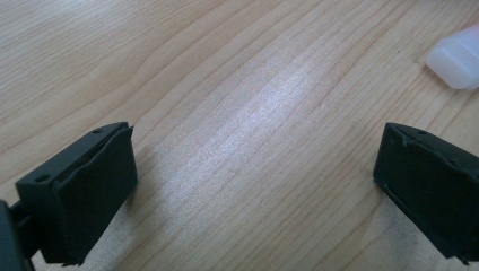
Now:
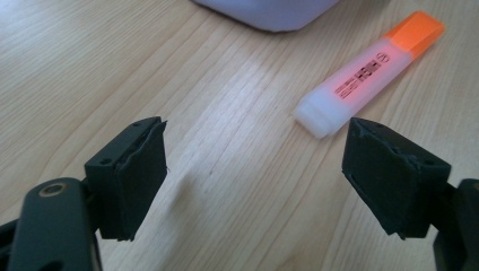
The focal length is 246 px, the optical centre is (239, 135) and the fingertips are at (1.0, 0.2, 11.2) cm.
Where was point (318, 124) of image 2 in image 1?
[462, 69]
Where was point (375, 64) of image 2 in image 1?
out of view
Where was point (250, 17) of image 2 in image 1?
out of view
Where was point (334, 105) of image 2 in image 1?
out of view
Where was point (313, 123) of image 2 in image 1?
[455, 68]
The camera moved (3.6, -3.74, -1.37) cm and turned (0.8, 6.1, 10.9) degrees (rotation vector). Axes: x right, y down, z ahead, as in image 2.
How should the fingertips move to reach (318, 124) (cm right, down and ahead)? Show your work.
Match in image 1: (462, 69)
Lens distortion: small
Corrected for the turn = (462, 69) rotated by (-0.8, -6.1, -10.9) degrees = (403, 43)
Shift in x = 403 − 318 = 85 px
Pixels from centre = 403 − 239 = 164 px
Depth = (focal length × move right − pixels from centre × move ahead) ÷ shift = (246 × 3.6 − 164 × (-1.37)) ÷ 85 = (885.6 − (-224.68)) ÷ 85 = 1110.28 ÷ 85 = 13.1 cm
Right of the camera = (x − centre x) × depth ÷ focal length = (318 − 239) × 13.1 ÷ 246 = 4.2 cm
Down from the camera = (y − centre y) × depth ÷ focal length = (124 − 135) × 13.1 ÷ 246 = -0.6 cm
Offset = (right, down, depth) − fingertips = (4.2, -0.6, 13.1) − (1.0, 0.2, 11.2) = (3.2, -0.8, 1.9) cm
Would closing now pinch that exact spot? no
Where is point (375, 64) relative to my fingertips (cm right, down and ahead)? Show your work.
Match in image 1: out of view, so can't triangulate
Depth by eye ≈ 14.2 cm
Right of the camera = (x − centre x) × depth ÷ focal length = (375 − 239) × 14.2 ÷ 246 = 7.9 cm
Down from the camera = (y − centre y) × depth ÷ focal length = (64 − 135) × 14.2 ÷ 246 = -4.1 cm
Offset = (right, down, depth) − fingertips = (7.9, -4.1, 14.2) − (1.0, 0.2, 11.2) = (6.9, -4.3, 3.0) cm
Would closing now pinch that exact spot? no
